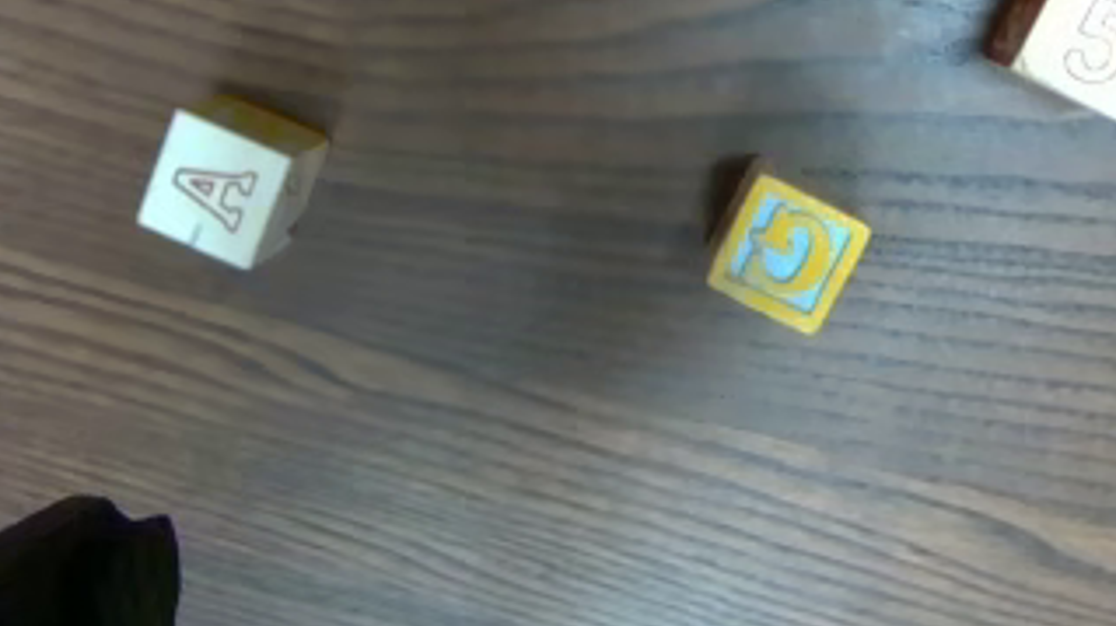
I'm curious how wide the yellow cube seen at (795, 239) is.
About 3.2 cm.
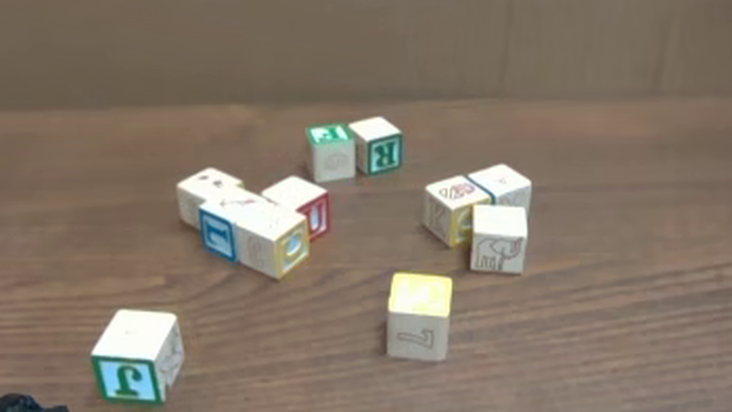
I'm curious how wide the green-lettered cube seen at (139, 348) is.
About 4.1 cm.
